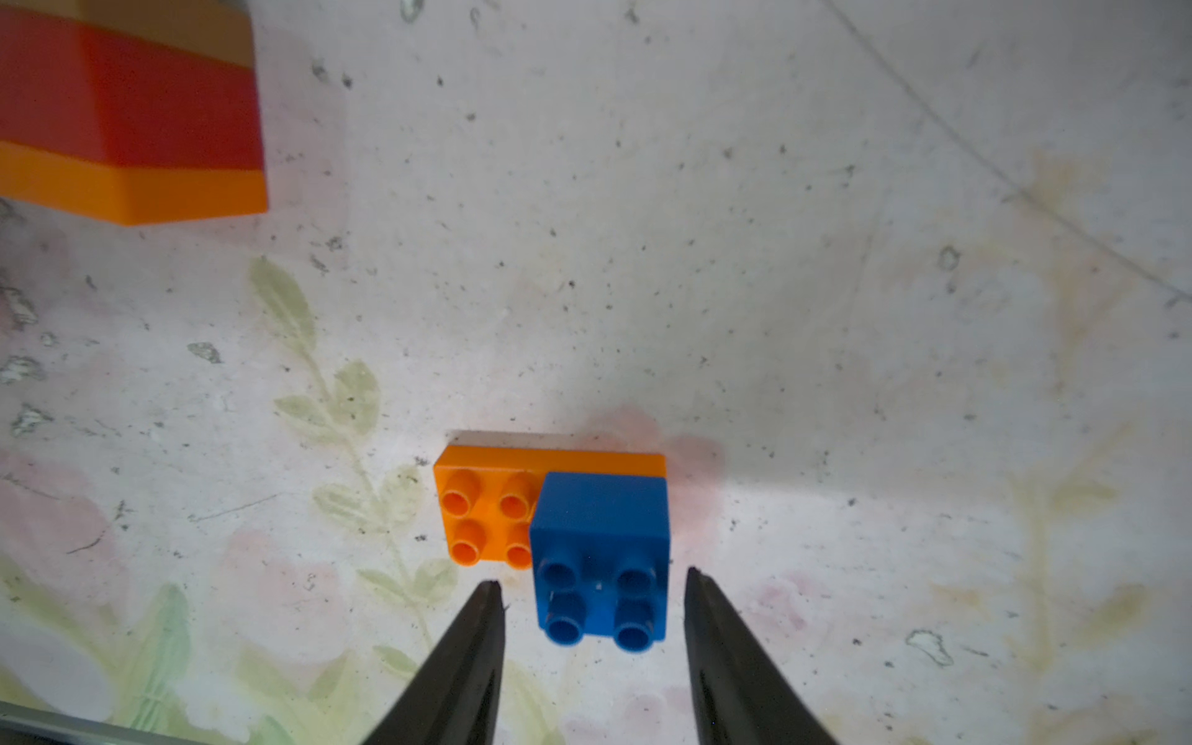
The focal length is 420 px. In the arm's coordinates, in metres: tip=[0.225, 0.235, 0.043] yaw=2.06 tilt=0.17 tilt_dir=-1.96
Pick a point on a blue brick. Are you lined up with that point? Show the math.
Blue brick: pixel (601, 515)
Where the gripper would land: (592, 602)
Offset right in the image ≈ 0.001 m
Offset up in the image ≈ 0.017 m
Image right, in the arm's axes = (cos(yaw), sin(yaw)) = (cos(2.06), sin(2.06)) = (-0.470, 0.883)
Image up, in the arm's axes = (-sin(yaw), cos(yaw)) = (-0.883, -0.470)
Move = offset right * image right + offset up * image up = 0.001 * (-0.470, 0.883) + 0.017 * (-0.883, -0.470) = (-0.015, -0.007) m
New position = tip + move = (0.225, 0.235) + (-0.015, -0.007) = (0.210, 0.228) m
Length of the move = sqrt((-0.015)^2 + (-0.007)^2) = 0.017 m
Lined up (within 0.02 m)? 0.017 < 0.02, so yes
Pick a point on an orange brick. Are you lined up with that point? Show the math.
Orange brick: pixel (483, 510)
Where the gripper would land: (592, 602)
Offset right in the image ≈ -0.033 m
Offset up in the image ≈ 0.005 m
Image right, in the arm's axes = (cos(yaw), sin(yaw)) = (cos(2.06), sin(2.06)) = (-0.470, 0.883)
Image up, in the arm's axes = (-sin(yaw), cos(yaw)) = (-0.883, -0.470)
Move = offset right * image right + offset up * image up = -0.033 * (-0.470, 0.883) + 0.005 * (-0.883, -0.470) = (0.011, -0.031) m
New position = tip + move = (0.225, 0.235) + (0.011, -0.031) = (0.236, 0.204) m
Length of the move = sqrt(0.011^2 + (-0.031)^2) = 0.033 m
Lined up (within 0.02 m)? 0.033 >= 0.02, so no
